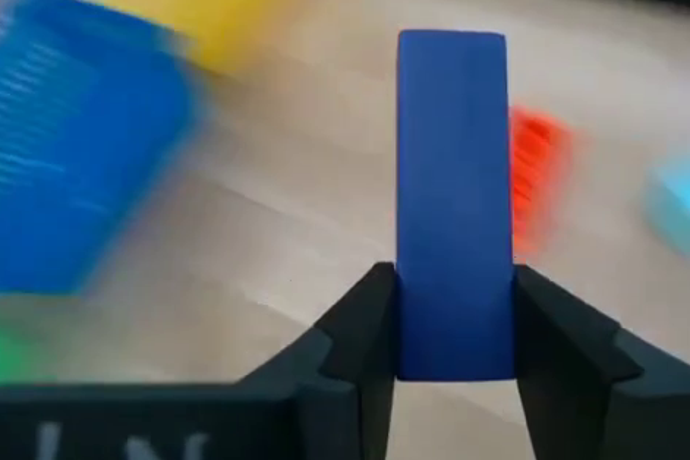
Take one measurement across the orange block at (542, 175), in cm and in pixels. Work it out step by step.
Real span ≈ 6.1 cm
Edge pixels: (542, 113), (542, 238)
Span in pixels = 238 - 113 = 125 px
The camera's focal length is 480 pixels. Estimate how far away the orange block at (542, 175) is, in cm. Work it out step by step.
Depth = focal length · real span / span in pixels = 480 · 6.1 / 125 = 23.4 cm
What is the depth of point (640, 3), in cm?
28.3
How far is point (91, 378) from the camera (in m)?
0.23
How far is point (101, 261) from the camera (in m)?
0.26
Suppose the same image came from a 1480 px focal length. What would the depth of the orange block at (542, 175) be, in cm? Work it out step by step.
Depth = focal length · real span / span in pixels = 1480 · 6.1 / 125 = 72.2 cm
